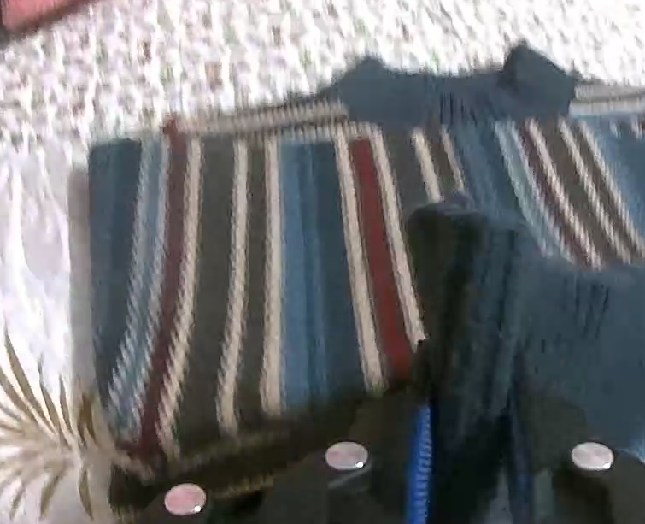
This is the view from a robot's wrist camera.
how far is point 228,38 from point 183,509 in real life
Report lengths in inches. Reply in plain English. Answer: Around 14.2 inches.
what is distance of point 228,38 to the camera
Report lengths in inches. Reply in plain English. Answer: Its depth is about 14.5 inches.
So how far away from us is point 183,509 in this picture, in inches? Reply in plain English. Answer: Looks like 2.9 inches.
Point 318,343 and point 233,280: distance, in inches? Reply in plain English. Answer: Close to 2.1 inches.
Is point 425,75 further back in the scene than point 233,280? True or false? Answer: true
How far is point 425,75 away from point 214,307, in inches? Reply in plain English. Answer: Roughly 8.9 inches.
Estimate the camera's range to point 214,307. Report lengths in inches. Reply in plain English. Answer: Maybe 10.0 inches.
How far does the camera sit from point 318,343, in inches? Reply in plain English. Answer: It's 9.7 inches away.
